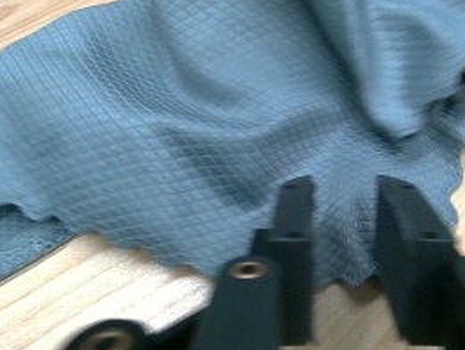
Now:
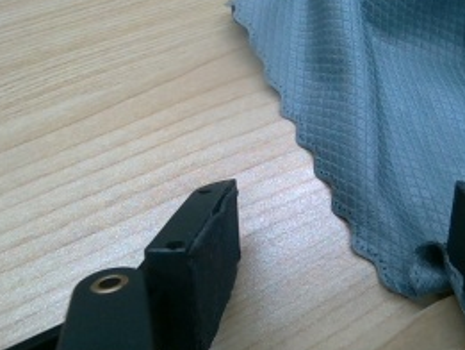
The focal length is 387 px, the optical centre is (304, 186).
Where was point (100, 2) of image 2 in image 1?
out of view
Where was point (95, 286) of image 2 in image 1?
on the gripper
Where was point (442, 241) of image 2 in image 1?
on the gripper
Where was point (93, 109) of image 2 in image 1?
out of view
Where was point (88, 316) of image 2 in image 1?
on the gripper
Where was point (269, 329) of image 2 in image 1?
out of view
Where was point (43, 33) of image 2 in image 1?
out of view
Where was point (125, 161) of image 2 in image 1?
out of view
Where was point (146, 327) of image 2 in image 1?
on the gripper
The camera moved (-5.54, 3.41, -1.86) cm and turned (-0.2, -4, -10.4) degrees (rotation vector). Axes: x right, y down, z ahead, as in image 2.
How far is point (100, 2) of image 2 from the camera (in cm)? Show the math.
Match in image 1: out of view, so can't triangulate
Estimated depth ≈ 16.3 cm
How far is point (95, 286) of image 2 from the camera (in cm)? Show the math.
Match in image 1: it moves with the camera, so can't triangulate
Estimated depth ≈ 6.2 cm
